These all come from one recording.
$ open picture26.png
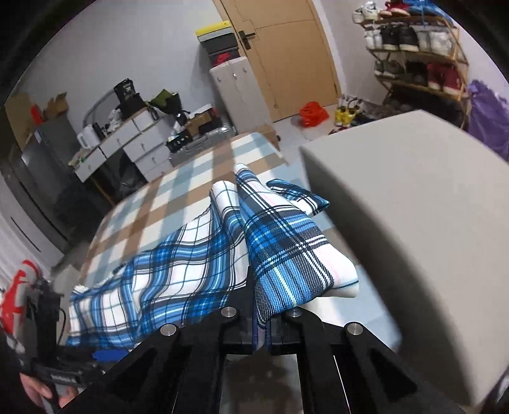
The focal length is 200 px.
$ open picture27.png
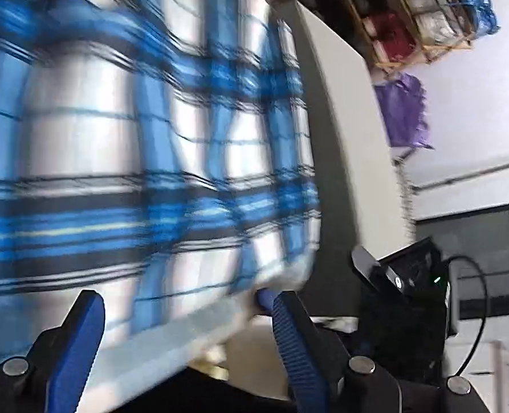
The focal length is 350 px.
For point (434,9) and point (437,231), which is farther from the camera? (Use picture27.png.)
point (437,231)
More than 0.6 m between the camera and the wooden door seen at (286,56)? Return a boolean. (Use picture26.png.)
true
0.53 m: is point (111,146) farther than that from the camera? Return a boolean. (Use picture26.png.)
true
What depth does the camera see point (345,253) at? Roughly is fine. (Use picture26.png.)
0.20 m
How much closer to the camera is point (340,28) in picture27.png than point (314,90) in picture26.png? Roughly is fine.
0.30 m
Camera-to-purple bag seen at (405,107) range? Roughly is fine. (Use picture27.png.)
1.13 m
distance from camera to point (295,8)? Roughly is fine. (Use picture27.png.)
0.35 m
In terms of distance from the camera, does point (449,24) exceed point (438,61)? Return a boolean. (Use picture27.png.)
false
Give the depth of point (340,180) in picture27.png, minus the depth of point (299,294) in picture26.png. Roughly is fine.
0.27 m
